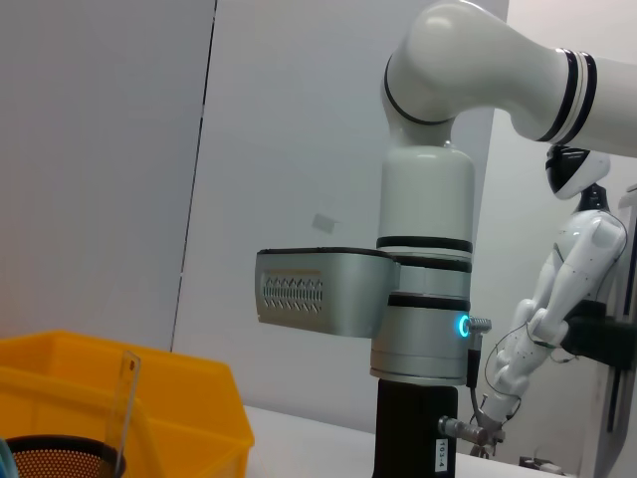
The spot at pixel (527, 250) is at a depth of 239 centimetres.
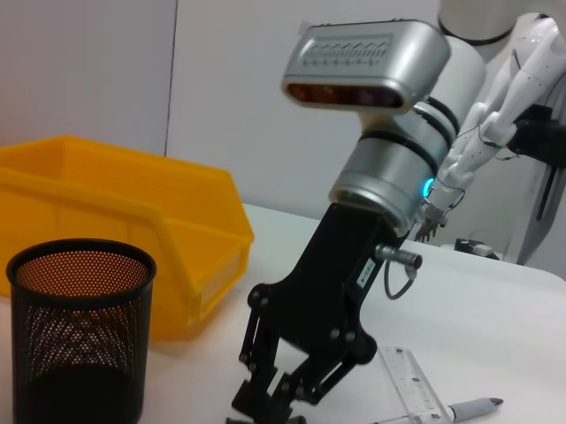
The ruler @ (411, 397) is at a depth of 41 centimetres.
